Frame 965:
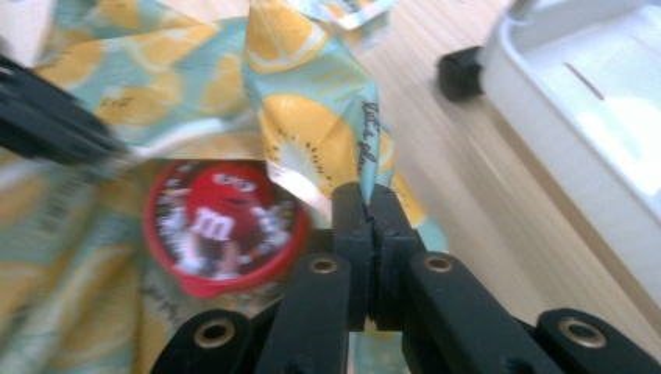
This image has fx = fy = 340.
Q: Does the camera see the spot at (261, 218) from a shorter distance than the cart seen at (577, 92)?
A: yes
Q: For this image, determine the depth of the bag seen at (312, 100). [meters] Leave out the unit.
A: 0.117
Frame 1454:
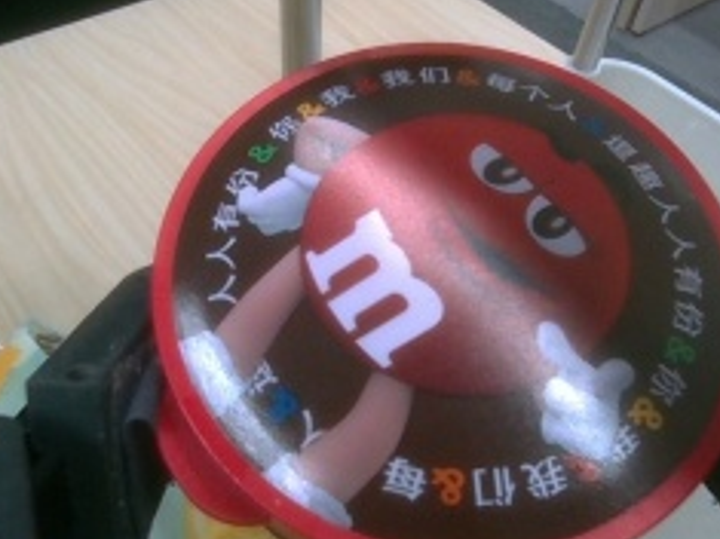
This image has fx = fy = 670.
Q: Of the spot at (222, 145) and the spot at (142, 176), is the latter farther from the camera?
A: yes
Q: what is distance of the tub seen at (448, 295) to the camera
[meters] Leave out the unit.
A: 0.073
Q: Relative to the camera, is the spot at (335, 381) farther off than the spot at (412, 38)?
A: no
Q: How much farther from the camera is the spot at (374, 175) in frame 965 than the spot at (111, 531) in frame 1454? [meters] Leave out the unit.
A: 0.031
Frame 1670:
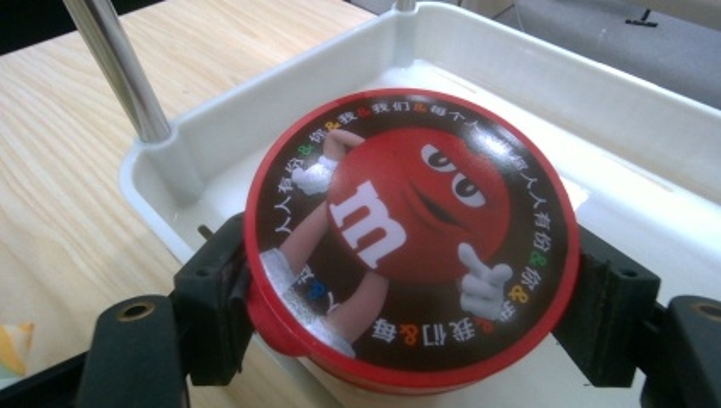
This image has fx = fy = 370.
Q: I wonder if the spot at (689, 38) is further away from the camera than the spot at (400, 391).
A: yes
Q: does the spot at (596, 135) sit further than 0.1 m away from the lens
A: yes
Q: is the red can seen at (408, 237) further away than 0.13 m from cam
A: no
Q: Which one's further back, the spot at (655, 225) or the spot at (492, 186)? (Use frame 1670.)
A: spot at (655, 225)
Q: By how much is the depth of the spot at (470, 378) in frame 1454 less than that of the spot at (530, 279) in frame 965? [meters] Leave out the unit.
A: 0.138
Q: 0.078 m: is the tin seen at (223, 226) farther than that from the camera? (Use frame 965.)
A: yes
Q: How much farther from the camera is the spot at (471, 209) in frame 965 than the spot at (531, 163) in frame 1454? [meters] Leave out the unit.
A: 0.143
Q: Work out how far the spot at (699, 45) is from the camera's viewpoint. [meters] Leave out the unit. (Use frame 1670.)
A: 1.462
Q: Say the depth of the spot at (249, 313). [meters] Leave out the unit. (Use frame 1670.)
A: 0.075
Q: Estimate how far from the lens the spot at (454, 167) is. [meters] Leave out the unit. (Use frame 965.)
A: 0.237
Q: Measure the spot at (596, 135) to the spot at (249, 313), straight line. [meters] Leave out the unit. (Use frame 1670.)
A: 0.213
